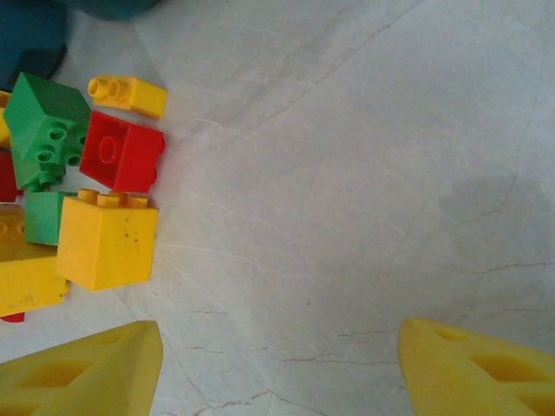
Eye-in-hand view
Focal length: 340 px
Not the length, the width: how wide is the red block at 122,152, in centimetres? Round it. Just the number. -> 4
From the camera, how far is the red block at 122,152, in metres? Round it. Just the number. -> 0.15
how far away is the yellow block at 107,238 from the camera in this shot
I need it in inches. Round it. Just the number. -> 6
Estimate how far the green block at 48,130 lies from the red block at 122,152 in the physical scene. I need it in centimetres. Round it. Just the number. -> 6
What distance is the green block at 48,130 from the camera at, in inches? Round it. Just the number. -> 7
